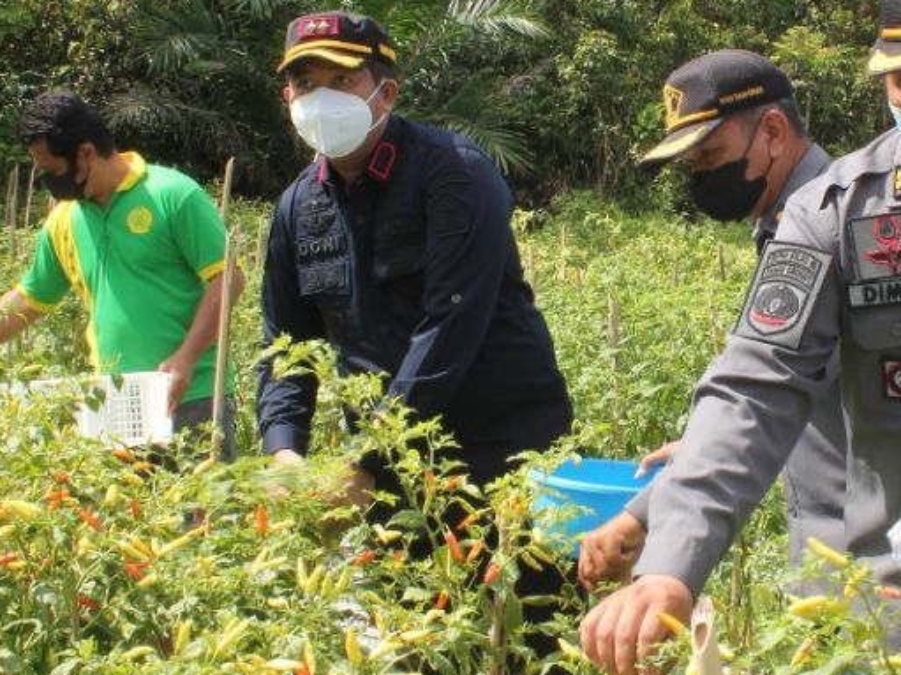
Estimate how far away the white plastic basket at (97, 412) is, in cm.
364.1
